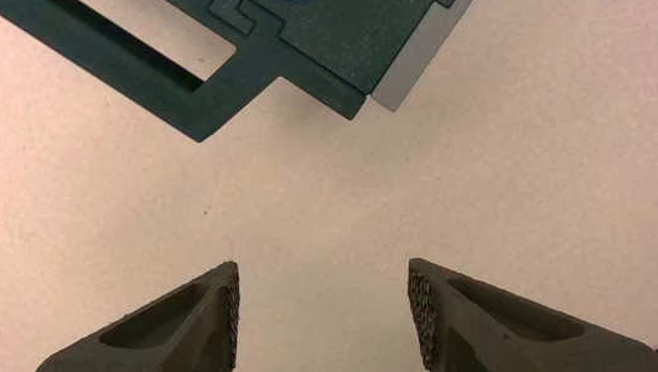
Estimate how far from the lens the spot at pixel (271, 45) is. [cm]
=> 18.1 cm
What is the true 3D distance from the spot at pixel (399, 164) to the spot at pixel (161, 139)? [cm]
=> 12.7 cm
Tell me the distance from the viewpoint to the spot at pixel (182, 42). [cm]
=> 26.9 cm
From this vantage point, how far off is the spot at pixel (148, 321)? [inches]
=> 3.8 in
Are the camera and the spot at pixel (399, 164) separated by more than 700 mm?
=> No
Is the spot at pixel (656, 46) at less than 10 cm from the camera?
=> No
